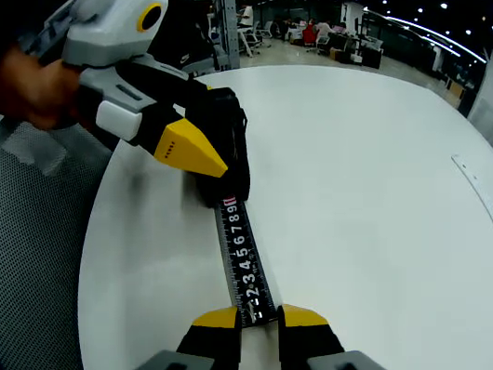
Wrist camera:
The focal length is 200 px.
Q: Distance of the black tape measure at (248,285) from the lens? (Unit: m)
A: Depth: 0.118 m.
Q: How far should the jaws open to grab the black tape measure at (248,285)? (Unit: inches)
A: Just about 1.0 in.
